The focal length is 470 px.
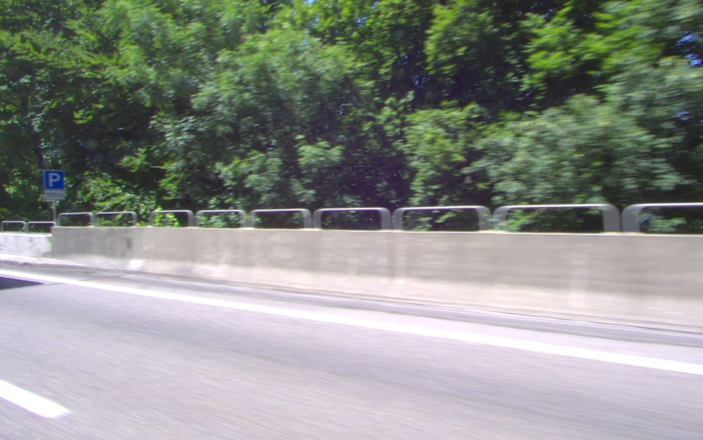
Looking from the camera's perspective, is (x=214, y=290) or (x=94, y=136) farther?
(x=94, y=136)

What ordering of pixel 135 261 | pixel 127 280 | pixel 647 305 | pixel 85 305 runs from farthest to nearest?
pixel 135 261 > pixel 127 280 > pixel 85 305 > pixel 647 305

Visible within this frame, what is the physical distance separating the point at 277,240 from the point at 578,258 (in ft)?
19.5

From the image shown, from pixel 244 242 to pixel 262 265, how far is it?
2.48 ft

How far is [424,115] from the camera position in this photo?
65.0 ft

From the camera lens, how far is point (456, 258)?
777 cm

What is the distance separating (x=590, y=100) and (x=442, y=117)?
8.12 metres

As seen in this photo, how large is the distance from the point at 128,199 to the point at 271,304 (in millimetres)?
15791

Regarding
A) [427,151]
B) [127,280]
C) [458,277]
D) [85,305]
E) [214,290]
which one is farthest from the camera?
[427,151]

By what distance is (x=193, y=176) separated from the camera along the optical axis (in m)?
24.5

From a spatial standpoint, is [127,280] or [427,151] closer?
[127,280]

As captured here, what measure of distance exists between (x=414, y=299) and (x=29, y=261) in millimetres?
13227

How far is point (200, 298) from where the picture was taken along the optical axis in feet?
30.2

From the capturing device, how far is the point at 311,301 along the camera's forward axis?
8.59m

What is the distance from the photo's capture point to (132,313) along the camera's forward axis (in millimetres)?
7820

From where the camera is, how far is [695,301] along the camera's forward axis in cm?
585

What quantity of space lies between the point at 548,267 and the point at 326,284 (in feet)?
13.6

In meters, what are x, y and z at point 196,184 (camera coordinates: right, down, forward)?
(-6.18, -1.35, 19.53)

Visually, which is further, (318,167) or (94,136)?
(94,136)

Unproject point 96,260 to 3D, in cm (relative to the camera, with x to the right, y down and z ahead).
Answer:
(-727, 112, 1414)

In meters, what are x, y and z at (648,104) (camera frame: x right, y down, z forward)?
(6.60, -2.46, 10.11)

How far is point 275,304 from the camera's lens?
8445 mm

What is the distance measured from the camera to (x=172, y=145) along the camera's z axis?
18.4 meters
